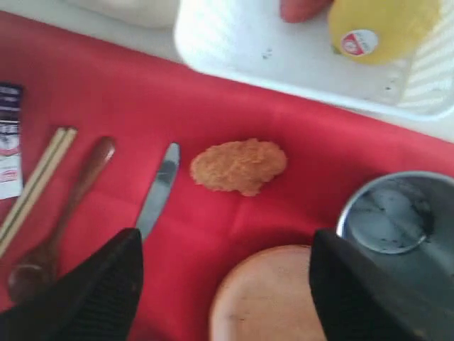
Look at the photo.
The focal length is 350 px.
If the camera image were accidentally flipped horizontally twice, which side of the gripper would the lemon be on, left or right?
Right
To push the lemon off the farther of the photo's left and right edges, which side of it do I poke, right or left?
Right
